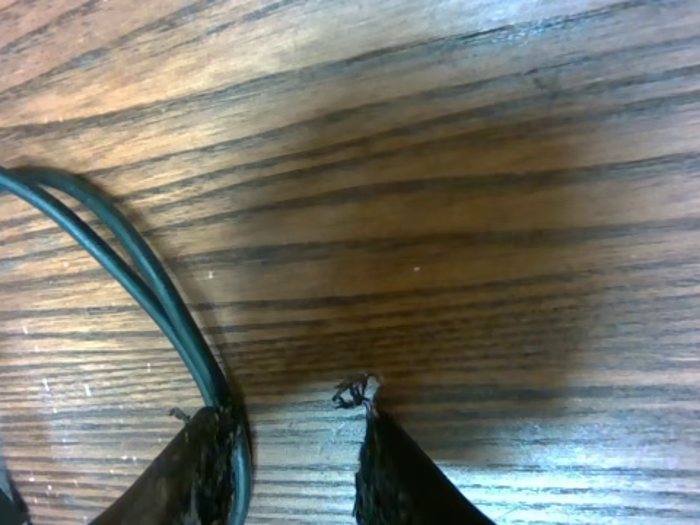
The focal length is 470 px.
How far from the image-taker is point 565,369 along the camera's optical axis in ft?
0.286

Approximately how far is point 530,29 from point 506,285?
4.1 cm

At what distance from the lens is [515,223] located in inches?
3.22

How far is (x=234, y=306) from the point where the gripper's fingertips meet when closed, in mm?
29

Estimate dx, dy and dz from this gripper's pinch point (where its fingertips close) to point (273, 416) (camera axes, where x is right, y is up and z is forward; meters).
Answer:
(-0.007, 0.001, 0.007)

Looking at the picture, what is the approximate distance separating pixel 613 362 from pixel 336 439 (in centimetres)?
5.4

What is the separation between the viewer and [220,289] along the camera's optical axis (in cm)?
9.5

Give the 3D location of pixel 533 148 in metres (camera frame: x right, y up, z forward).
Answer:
(0.029, 0.018, 0.078)

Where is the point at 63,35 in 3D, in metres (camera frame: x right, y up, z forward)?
(-0.056, 0.044, 0.086)

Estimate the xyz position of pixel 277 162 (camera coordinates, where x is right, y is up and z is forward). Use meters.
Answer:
(-0.013, 0.018, 0.086)

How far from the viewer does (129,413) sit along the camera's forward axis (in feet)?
0.360

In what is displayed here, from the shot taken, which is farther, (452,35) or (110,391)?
(110,391)

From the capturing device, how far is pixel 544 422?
9.1 cm

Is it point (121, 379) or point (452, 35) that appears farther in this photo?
point (121, 379)

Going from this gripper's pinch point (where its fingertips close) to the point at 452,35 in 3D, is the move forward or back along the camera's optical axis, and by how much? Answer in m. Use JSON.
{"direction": "back", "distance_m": 0.019}

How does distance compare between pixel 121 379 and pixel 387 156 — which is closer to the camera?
pixel 387 156

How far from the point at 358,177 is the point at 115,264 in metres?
0.054

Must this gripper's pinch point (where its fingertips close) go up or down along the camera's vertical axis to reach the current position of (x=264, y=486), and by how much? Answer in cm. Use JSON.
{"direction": "down", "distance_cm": 1.7}

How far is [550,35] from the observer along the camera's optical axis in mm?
73

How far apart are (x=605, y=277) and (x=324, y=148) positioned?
0.052 m

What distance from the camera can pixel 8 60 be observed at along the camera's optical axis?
9.0 centimetres

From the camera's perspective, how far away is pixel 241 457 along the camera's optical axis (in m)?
0.102

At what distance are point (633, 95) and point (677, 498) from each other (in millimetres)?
71

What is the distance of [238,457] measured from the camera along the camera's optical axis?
0.334 ft
